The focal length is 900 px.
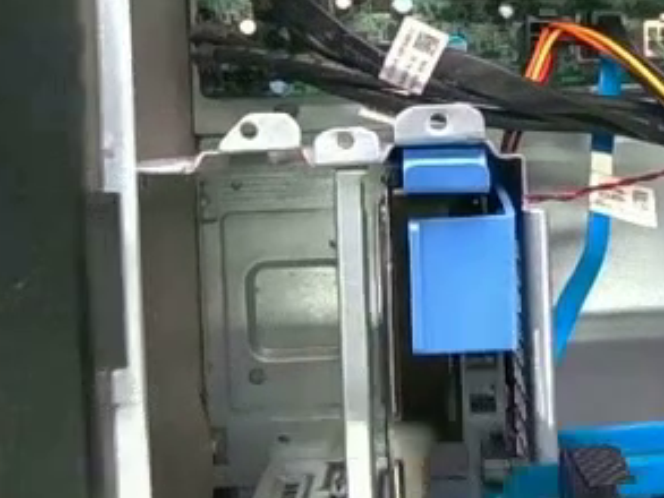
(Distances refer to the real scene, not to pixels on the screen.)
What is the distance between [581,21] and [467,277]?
0.157m

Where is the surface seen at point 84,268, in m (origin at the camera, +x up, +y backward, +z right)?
(-0.003, -0.166, -0.042)

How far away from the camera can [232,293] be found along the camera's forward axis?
0.336m

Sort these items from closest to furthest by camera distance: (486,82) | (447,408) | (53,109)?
(53,109) → (447,408) → (486,82)

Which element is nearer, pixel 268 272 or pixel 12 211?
pixel 12 211

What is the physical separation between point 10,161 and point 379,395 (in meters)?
0.081

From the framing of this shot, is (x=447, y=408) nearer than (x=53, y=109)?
No

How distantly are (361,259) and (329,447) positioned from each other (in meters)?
0.173

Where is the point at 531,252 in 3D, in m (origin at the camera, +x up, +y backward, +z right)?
(-0.001, -0.184, 0.041)

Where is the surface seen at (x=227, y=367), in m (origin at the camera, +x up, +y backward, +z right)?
(-0.042, -0.338, -0.036)

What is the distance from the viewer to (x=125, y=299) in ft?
0.558

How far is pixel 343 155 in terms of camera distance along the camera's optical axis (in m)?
0.173

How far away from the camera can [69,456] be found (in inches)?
6.59

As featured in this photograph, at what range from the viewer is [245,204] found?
332 mm

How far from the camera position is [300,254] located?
33.3 centimetres

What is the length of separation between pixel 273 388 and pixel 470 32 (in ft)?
0.478

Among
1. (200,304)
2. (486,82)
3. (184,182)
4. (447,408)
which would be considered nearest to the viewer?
(447,408)

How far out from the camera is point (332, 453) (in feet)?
1.109

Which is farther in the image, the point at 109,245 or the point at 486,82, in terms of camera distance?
the point at 486,82

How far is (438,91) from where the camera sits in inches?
9.65

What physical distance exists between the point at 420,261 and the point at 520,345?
3.0cm

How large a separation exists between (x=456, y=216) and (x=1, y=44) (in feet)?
0.287

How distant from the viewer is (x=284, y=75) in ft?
0.877
